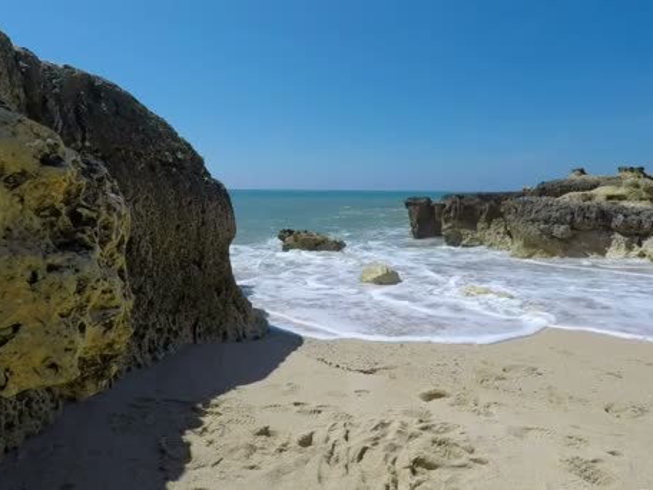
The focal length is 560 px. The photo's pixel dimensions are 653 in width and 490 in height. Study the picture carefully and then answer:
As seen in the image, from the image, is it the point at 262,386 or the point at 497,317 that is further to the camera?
the point at 497,317

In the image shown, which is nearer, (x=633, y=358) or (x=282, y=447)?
(x=282, y=447)

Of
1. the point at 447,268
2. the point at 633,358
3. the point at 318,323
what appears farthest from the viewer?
the point at 447,268

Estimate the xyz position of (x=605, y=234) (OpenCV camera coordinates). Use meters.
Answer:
(7.76, -0.30, 15.42)

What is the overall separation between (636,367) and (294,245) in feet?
41.4

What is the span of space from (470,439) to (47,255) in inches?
100

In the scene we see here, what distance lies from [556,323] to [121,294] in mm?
5961

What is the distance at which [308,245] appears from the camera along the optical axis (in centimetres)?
1667

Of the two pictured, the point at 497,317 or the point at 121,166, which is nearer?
the point at 121,166

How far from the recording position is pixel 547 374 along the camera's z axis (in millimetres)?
4703

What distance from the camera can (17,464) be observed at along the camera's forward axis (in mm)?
2859

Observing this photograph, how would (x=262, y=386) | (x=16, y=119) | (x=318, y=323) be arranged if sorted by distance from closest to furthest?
1. (x=16, y=119)
2. (x=262, y=386)
3. (x=318, y=323)

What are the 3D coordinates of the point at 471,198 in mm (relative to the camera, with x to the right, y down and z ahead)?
(5369, -1717, 20536)

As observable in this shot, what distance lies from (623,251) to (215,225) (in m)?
13.0

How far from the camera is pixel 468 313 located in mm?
7213

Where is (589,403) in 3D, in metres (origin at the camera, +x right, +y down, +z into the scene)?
(1.91, 1.15, 4.02)

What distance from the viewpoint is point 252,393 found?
4025 millimetres

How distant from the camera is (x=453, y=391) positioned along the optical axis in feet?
13.6

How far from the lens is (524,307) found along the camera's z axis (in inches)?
300

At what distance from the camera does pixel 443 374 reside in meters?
4.60

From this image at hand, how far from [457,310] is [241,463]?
4.91 m

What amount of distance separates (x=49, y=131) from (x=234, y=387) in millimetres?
2747

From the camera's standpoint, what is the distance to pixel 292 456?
3099mm
